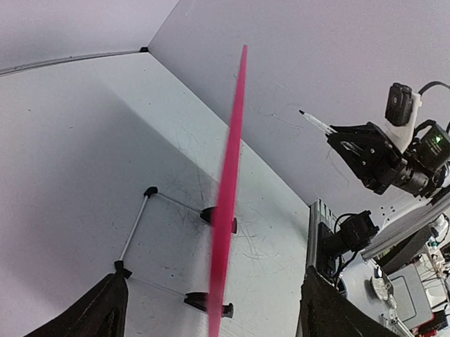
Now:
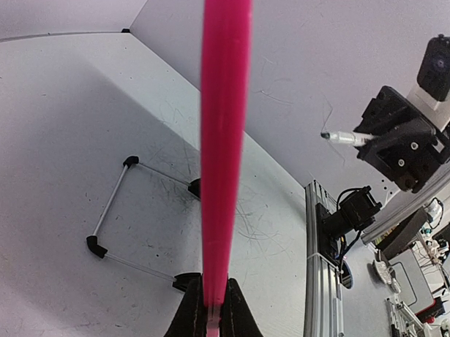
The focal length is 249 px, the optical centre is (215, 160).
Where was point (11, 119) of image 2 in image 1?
[43, 153]
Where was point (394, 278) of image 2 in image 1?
[391, 294]
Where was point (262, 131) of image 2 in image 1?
[272, 152]
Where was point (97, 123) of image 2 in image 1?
[120, 154]
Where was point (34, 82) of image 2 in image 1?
[61, 114]
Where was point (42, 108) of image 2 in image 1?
[70, 141]
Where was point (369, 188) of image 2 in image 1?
[369, 212]
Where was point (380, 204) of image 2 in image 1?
[377, 227]
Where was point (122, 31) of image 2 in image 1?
[141, 50]
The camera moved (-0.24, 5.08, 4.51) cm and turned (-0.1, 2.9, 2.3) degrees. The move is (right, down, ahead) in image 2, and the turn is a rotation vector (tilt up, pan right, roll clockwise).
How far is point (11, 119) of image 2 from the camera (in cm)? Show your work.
Match in image 1: (43, 153)
Lens distortion: too large to triangulate
Depth by eye ≈ 23.4 cm
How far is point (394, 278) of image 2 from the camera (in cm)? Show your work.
Match in image 1: (391, 294)
Lens distortion: too large to triangulate
Depth by eye ≈ 71.1 cm
